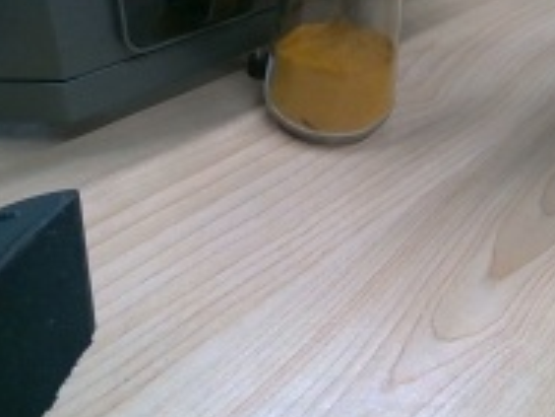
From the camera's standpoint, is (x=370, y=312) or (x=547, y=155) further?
(x=547, y=155)

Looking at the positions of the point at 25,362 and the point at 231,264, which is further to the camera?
the point at 231,264

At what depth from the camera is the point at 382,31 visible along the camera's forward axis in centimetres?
28.8

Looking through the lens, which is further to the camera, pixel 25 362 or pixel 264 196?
pixel 264 196

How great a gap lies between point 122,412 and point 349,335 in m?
0.077

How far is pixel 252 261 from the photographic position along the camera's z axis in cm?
25.0

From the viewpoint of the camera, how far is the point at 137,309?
22.8cm

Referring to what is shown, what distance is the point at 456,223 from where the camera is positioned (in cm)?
27.4

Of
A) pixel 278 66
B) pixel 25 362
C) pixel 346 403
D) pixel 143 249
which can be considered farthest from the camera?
pixel 278 66

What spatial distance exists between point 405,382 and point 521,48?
29.5cm

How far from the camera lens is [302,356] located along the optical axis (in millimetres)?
217

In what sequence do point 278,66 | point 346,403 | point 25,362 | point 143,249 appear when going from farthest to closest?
point 278,66 → point 143,249 → point 346,403 → point 25,362

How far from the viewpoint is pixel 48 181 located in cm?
28.1

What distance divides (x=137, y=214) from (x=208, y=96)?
101 mm

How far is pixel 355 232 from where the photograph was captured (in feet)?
0.873

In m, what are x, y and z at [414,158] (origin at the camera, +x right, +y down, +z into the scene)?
(0.067, -0.025, 0.309)

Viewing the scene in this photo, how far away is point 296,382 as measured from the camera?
0.684 ft

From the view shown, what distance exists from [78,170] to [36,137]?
35mm

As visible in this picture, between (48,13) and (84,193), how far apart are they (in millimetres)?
74

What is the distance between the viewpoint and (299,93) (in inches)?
11.91

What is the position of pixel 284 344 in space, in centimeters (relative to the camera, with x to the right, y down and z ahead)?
(0.3, 4.6, 22.0)

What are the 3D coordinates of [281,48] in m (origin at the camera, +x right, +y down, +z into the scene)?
(0.003, -0.076, 0.305)
